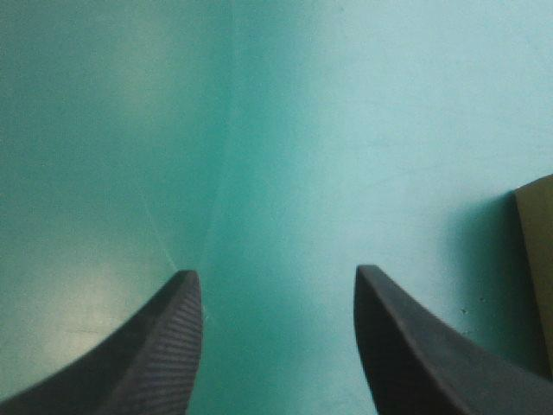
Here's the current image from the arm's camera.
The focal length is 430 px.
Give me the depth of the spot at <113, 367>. 7.3cm
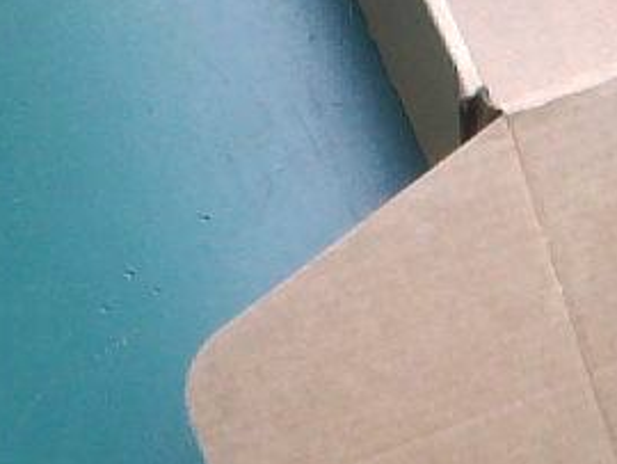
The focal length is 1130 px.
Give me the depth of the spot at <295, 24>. 40.0cm
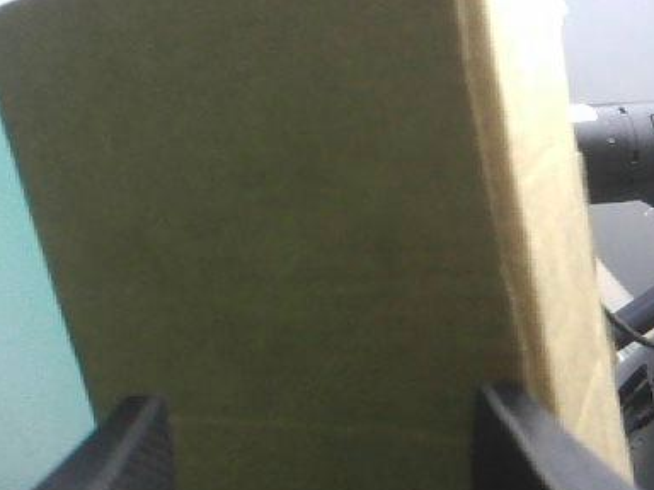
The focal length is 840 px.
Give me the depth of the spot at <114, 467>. 9.4cm
